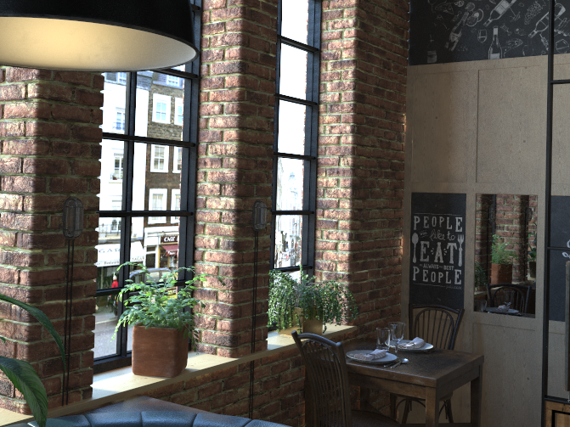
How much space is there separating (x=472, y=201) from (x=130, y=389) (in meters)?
2.88

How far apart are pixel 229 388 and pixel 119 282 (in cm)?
75

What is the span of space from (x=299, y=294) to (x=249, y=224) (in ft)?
2.07

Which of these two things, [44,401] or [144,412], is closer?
[44,401]

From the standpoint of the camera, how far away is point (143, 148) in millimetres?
3417

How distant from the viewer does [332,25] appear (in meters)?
4.66

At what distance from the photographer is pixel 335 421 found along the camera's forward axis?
3937 mm

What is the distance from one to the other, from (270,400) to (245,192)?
1099 mm

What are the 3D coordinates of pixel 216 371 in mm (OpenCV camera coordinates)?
(-317, 726, 3483)

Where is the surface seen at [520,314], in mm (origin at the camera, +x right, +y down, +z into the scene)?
(1473, 629, 4893)

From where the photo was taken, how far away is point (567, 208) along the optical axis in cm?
474

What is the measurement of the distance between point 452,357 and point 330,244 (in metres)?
0.97

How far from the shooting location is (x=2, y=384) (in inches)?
103

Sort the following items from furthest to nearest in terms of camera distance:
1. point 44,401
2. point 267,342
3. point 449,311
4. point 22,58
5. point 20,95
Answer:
1. point 449,311
2. point 267,342
3. point 20,95
4. point 44,401
5. point 22,58

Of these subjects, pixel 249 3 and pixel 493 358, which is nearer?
pixel 249 3

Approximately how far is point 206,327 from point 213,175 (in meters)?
0.74

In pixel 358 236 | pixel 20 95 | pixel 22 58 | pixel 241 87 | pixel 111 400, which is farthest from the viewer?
pixel 358 236

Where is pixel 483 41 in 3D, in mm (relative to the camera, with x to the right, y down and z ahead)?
(1305, -1141, 5005)

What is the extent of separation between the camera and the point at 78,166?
8.85 ft

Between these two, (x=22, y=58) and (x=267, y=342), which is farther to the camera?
(x=267, y=342)

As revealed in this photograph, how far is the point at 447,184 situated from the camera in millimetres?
5117

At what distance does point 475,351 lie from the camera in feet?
16.6

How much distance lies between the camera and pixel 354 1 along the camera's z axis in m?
4.58
